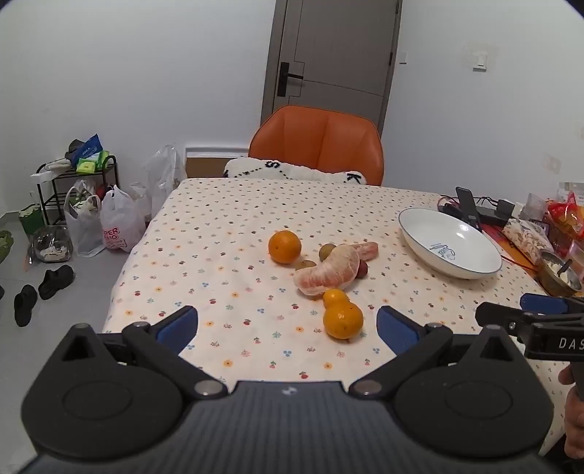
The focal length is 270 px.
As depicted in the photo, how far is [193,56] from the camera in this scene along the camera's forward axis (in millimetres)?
1320

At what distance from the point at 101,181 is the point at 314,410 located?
1.92m

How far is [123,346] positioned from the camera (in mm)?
79

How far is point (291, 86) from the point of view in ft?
5.08

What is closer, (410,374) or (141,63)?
(410,374)

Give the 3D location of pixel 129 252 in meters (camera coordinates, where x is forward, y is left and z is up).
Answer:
(1.445, 0.967, -0.056)

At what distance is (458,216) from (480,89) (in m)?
0.89

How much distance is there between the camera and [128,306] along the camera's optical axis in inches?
9.75

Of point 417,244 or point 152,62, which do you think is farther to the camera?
point 152,62

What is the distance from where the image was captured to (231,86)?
1492 mm

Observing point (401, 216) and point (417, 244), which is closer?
point (417, 244)

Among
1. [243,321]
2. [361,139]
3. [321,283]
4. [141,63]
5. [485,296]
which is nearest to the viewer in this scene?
[243,321]

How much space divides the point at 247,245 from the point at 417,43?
1.78m

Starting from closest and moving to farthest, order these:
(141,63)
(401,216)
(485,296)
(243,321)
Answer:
1. (243,321)
2. (485,296)
3. (401,216)
4. (141,63)

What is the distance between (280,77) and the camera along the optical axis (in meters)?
1.50

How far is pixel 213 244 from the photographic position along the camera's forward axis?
1.206ft

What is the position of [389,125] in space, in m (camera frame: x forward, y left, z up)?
(1.712, -0.720, 0.842)

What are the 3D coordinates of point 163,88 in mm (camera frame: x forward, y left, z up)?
(1389, 797, 986)

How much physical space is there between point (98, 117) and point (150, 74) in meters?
0.47

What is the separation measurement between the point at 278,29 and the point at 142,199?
4.467 feet

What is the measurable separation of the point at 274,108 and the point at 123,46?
1132mm

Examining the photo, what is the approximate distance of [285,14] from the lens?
4.110 ft

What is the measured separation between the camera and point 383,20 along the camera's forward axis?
52.47 inches
